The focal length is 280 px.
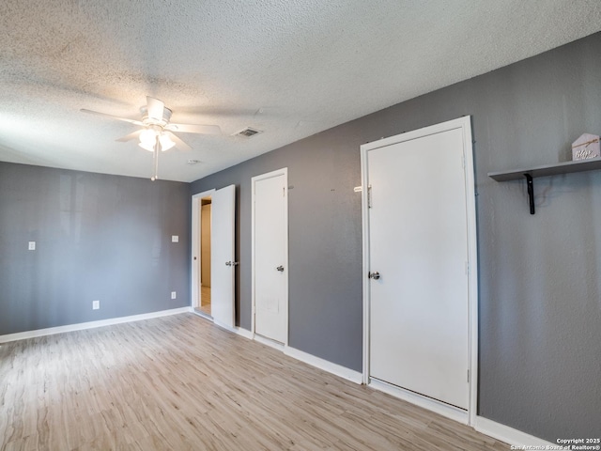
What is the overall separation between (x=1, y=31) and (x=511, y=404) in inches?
147

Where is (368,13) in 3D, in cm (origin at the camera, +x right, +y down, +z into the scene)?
(35, -110, 143)

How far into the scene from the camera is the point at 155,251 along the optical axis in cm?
510

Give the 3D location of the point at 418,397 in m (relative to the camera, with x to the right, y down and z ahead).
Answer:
(0.95, 1.39, 2.23)

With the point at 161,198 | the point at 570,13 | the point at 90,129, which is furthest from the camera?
the point at 161,198

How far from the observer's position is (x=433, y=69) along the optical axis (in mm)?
1914

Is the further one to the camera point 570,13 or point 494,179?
point 494,179

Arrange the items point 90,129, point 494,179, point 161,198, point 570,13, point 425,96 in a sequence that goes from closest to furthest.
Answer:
1. point 570,13
2. point 494,179
3. point 425,96
4. point 90,129
5. point 161,198

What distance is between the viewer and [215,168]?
4531 mm

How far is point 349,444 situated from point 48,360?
11.6 ft

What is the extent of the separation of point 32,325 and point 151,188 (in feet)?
8.74

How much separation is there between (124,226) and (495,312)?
5.30m

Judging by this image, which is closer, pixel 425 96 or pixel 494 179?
pixel 494 179

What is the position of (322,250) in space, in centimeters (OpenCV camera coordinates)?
(24, 27, 298)

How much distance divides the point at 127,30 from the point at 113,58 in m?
0.32

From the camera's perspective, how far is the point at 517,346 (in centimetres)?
179

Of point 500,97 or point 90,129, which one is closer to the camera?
point 500,97

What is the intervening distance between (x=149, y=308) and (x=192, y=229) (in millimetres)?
1598

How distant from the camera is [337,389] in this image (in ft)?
8.22

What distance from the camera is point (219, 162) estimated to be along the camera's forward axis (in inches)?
163

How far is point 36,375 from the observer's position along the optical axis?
284 centimetres

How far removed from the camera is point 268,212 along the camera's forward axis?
3646 mm

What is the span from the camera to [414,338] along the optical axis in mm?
2258
